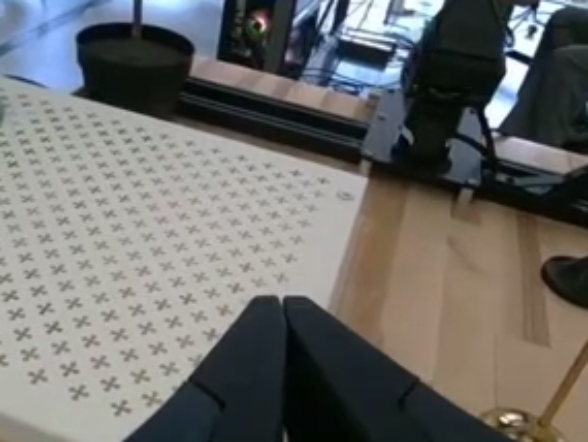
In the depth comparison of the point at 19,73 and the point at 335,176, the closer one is the point at 335,176.
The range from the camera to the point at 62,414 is 218 mm.
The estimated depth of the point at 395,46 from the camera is 3129 mm.
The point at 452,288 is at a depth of 599 mm.
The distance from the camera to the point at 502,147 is 871 mm.
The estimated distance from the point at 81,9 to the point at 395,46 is 1781 mm.
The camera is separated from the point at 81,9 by 3654 mm.
